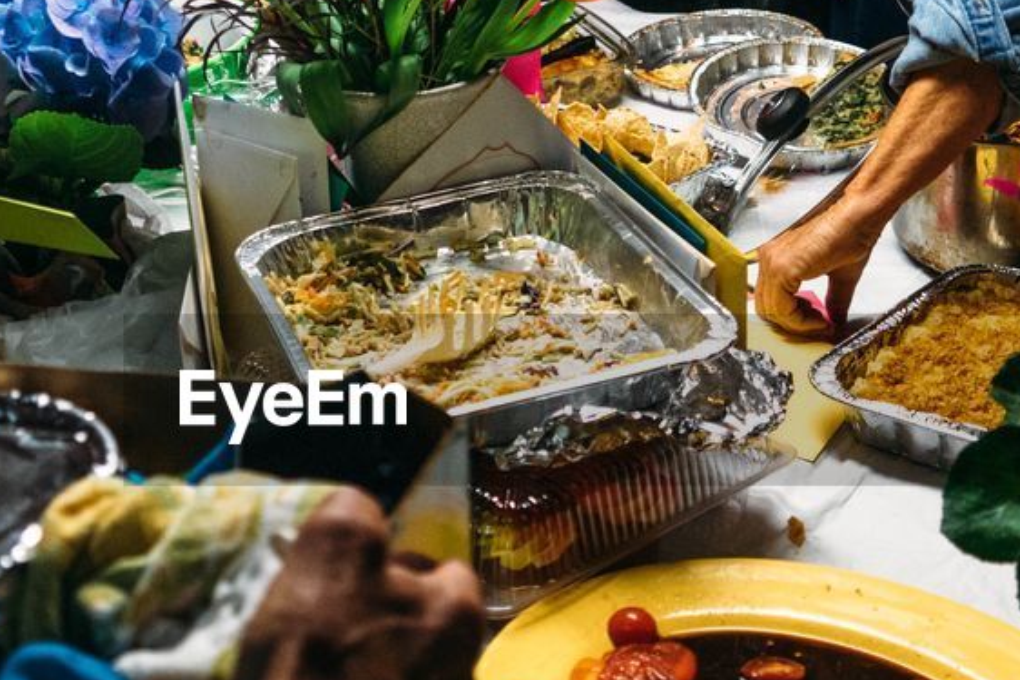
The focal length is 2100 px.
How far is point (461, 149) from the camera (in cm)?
156.7
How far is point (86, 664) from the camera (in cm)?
78.0
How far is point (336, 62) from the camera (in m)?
1.52
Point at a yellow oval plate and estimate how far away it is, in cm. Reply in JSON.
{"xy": [908, 644], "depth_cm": 130.4}
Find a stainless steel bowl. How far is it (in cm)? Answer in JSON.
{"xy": [1002, 218], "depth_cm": 165.0}
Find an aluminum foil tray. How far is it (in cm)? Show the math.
Position in the image: (512, 214)
Endpoints: (247, 238), (735, 321)
Span in the image = sqrt((735 - 247)^2 + (321 - 238)^2) = 495 px
Physical span: about 35.5 cm
Distance = focal length * physical span / span in the image = 2100 * 35.5 / 495 = 150.6 cm
